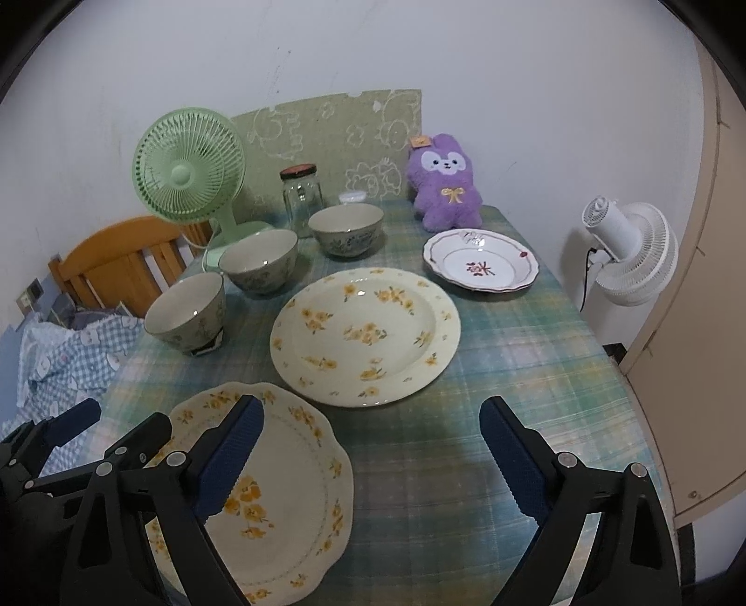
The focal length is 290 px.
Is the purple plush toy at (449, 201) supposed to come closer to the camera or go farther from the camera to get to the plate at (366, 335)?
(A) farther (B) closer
(B)
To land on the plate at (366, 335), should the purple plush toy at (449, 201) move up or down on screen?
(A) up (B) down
(B)
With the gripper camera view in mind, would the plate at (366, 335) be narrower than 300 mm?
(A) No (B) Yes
(B)
